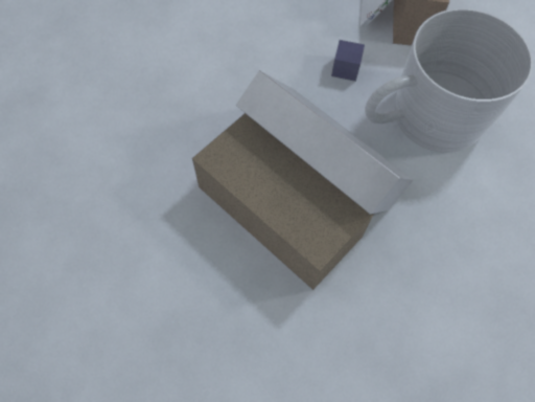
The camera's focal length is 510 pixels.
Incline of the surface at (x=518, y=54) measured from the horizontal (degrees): 90
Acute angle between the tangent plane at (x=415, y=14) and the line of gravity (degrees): 0
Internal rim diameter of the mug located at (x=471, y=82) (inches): 3.7
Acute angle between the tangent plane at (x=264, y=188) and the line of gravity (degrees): 90
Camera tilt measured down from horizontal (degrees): 65
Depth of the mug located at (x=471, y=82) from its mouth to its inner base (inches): 3.1
